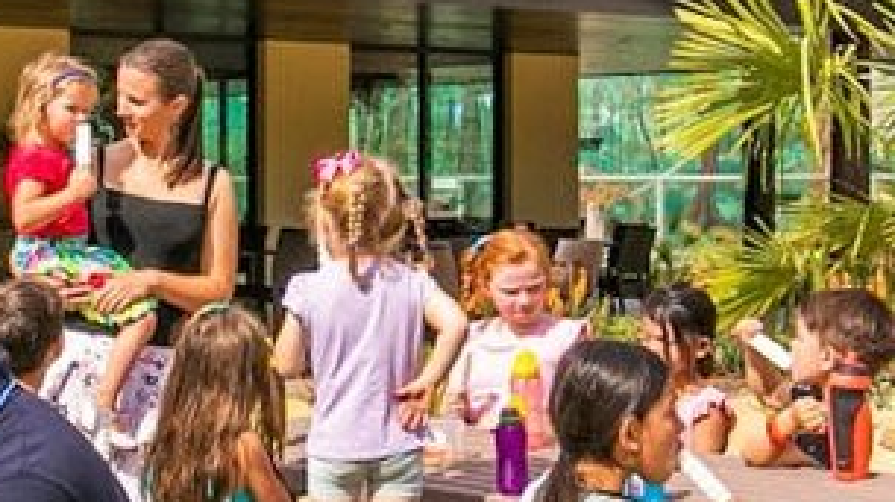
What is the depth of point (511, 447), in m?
5.14
